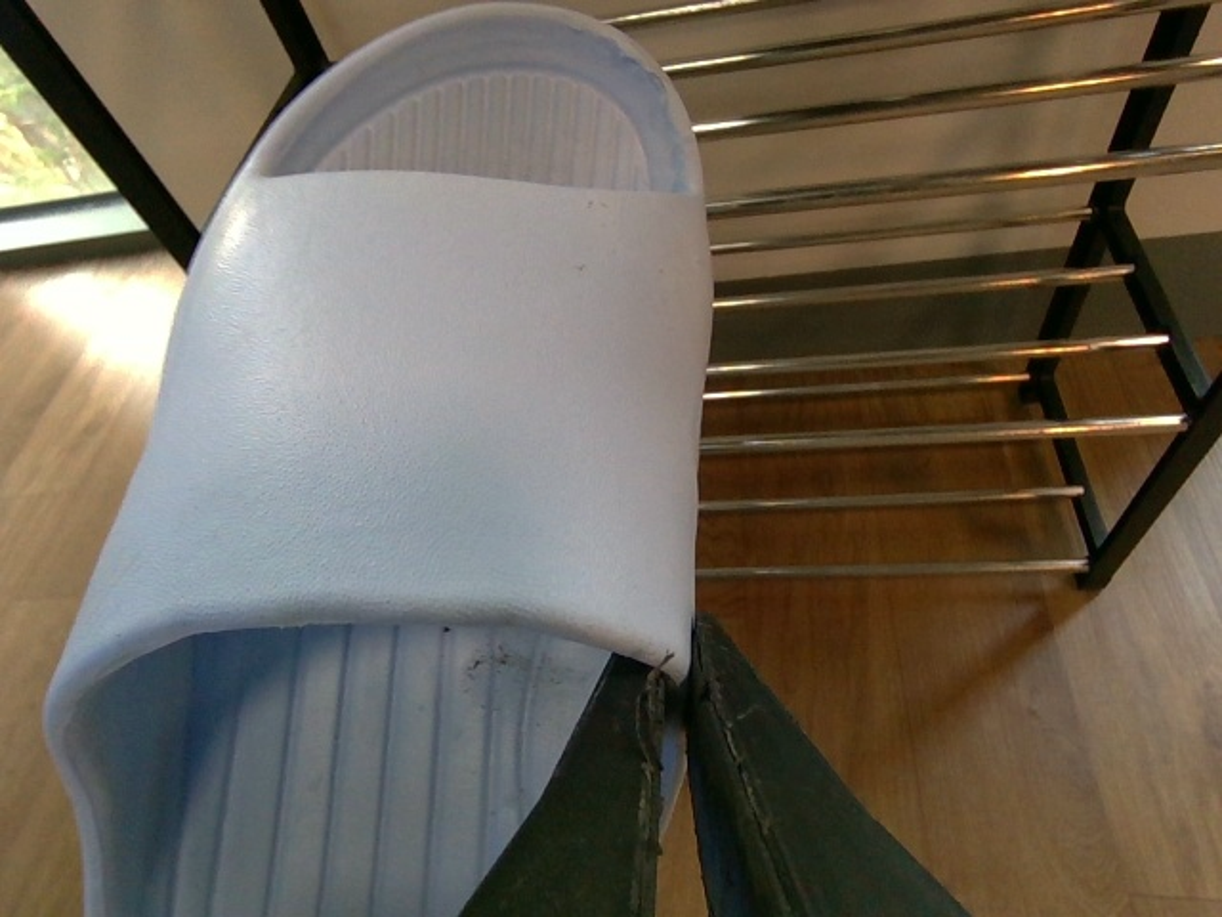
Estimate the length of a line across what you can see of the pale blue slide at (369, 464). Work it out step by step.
True size ≈ 6.9 cm
Endpoints: (146, 451), (695, 483)
Size in pixels = √((695 − 146)² + (483 − 451)²) = 550 px
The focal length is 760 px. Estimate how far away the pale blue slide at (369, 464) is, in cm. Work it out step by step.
Depth = focal length × true size ÷ size in pixels = 760 × 6.9 ÷ 550 = 9.5 cm
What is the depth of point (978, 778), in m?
0.495
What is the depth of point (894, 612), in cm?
56.7
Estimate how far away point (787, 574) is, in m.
0.590
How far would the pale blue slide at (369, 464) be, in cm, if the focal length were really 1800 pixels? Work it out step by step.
Depth = focal length × true size ÷ size in pixels = 1800 × 6.9 ÷ 550 = 22.6 cm
